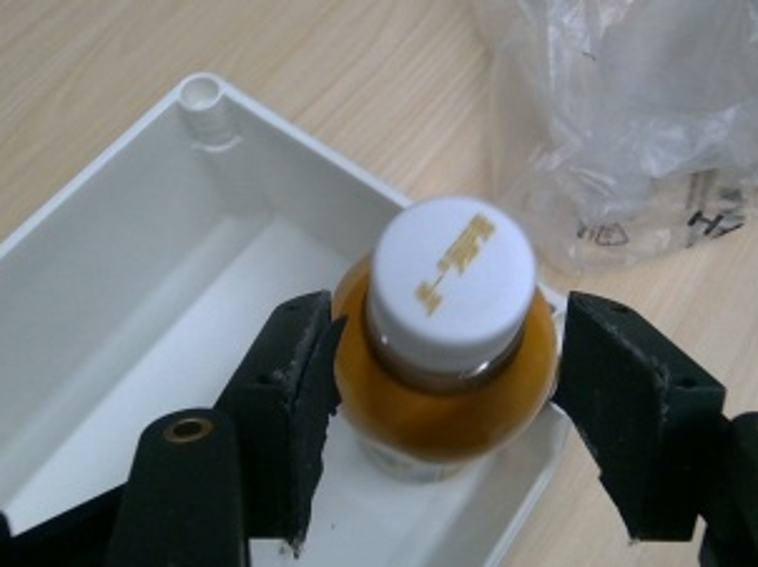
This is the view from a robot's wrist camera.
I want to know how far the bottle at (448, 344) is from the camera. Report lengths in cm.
9.2 cm.
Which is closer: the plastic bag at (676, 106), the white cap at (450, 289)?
The white cap.
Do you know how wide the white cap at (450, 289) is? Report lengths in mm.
28 mm.
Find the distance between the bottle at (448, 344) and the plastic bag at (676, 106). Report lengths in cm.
19.8 cm.
